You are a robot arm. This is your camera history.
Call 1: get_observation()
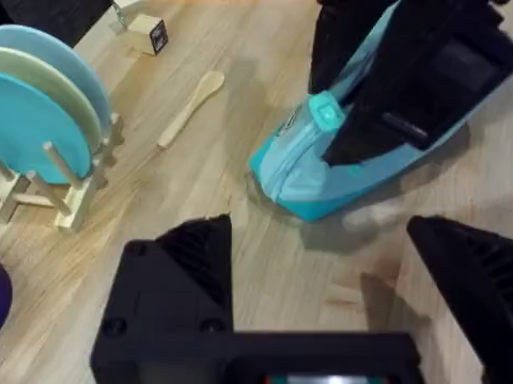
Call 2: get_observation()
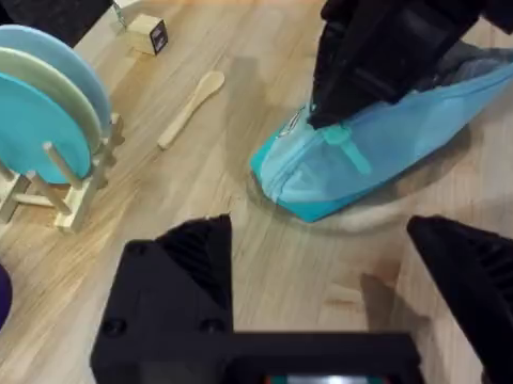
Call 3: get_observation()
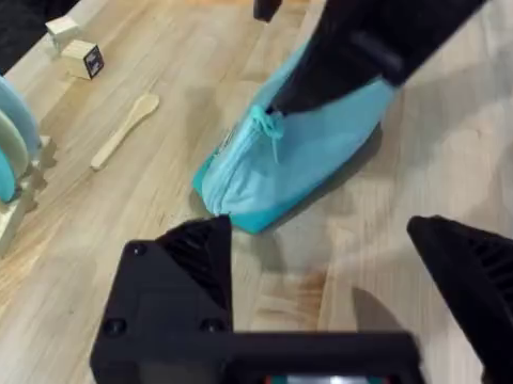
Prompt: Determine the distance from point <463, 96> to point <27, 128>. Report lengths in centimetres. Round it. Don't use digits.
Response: forty-four centimetres

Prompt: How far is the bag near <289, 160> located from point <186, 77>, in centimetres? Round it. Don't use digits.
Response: twenty-one centimetres

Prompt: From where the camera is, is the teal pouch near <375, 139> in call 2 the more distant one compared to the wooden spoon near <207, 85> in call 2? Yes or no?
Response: no

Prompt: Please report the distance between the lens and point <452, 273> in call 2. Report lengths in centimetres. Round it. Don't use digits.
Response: seventeen centimetres

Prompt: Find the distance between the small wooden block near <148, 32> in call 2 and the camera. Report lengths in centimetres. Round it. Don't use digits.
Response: forty-two centimetres

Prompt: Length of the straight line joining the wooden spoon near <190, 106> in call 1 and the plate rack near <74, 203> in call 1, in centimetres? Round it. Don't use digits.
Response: fifteen centimetres

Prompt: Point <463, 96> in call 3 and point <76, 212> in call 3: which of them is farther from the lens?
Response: point <463, 96> in call 3

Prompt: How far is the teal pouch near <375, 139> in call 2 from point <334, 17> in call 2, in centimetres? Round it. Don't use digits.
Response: nine centimetres

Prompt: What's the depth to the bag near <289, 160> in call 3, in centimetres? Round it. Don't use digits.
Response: thirty centimetres

